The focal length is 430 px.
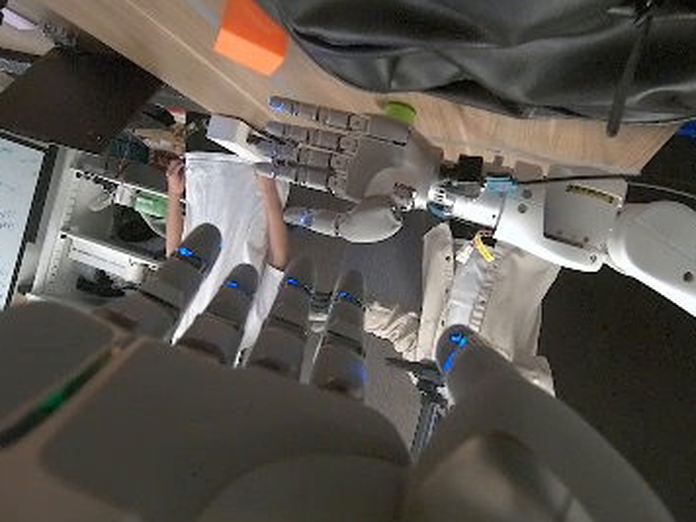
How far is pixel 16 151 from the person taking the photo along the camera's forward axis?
181.8 centimetres

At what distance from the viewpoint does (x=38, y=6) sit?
657 millimetres

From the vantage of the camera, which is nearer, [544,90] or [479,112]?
[544,90]

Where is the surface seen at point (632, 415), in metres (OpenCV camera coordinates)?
(1.024, 0.513, 1.545)

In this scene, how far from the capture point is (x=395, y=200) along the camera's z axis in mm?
440

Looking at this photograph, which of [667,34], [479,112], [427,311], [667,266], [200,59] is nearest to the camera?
[667,34]

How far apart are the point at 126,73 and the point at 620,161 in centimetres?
78.1

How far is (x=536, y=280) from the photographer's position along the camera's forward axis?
144.2cm

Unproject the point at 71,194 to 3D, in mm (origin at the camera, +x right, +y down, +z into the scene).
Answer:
(-1285, -286, 2032)

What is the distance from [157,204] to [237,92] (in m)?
1.443

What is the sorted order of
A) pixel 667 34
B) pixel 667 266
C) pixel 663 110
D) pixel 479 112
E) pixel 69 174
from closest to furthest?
pixel 667 34
pixel 663 110
pixel 667 266
pixel 479 112
pixel 69 174

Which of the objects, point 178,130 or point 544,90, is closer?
point 544,90

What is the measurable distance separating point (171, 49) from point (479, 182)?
1.433 feet

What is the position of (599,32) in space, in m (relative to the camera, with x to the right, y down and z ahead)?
(0.132, -0.111, 0.227)

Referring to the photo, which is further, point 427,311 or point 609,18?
point 427,311

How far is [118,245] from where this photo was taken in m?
2.046

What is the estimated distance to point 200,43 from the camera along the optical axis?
532 millimetres

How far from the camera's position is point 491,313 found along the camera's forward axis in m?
1.478

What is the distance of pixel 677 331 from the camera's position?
1.500 metres

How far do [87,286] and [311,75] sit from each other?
2062 millimetres

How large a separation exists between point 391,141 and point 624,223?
23.1 centimetres

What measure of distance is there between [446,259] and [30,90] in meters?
1.223

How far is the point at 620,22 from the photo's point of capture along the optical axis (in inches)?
8.36
